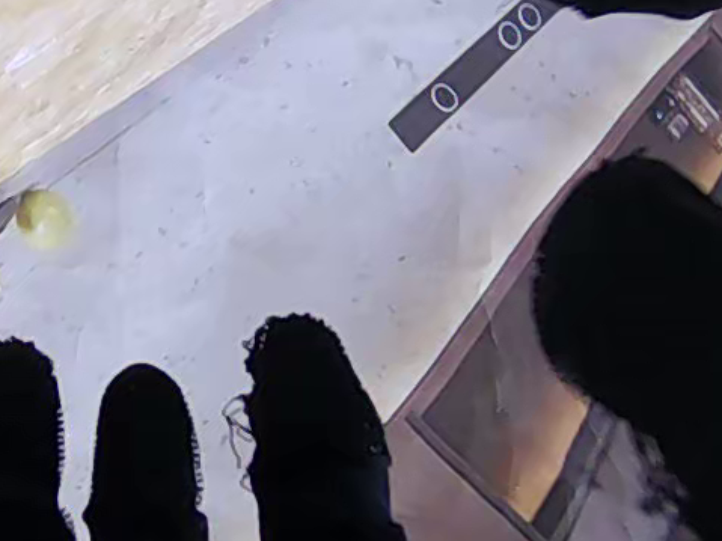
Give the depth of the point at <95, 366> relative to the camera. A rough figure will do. 0.54 m
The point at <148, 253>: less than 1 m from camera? yep
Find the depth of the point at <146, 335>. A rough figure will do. 0.57 m
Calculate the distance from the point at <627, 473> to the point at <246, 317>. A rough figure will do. 0.36 m
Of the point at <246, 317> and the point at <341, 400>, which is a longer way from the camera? the point at <246, 317>
